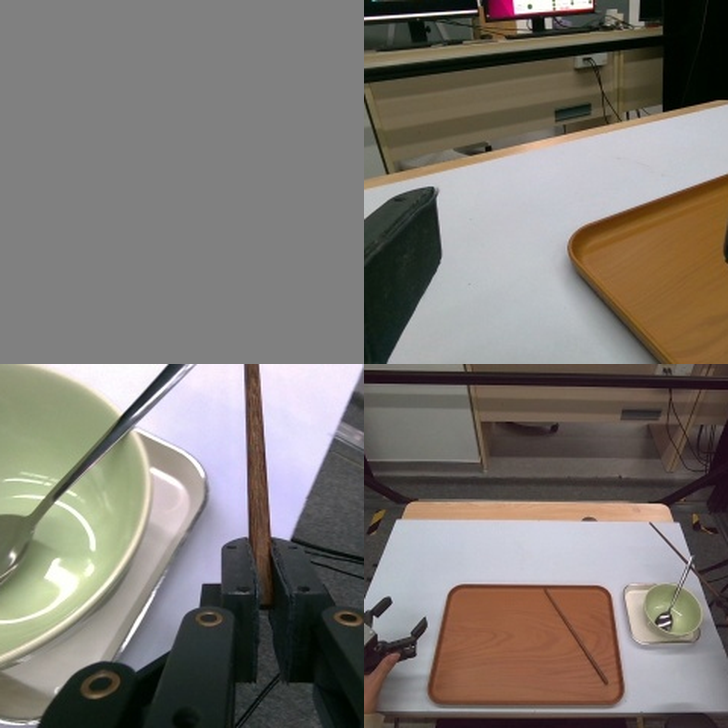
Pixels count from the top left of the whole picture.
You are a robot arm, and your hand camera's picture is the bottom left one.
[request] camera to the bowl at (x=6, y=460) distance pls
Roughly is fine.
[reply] Close to 7in.
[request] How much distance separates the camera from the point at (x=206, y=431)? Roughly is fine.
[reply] Roughly 9in.
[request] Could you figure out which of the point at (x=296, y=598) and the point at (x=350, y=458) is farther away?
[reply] I think the point at (x=350, y=458).
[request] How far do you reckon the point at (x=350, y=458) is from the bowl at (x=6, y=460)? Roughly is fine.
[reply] Roughly 45in.
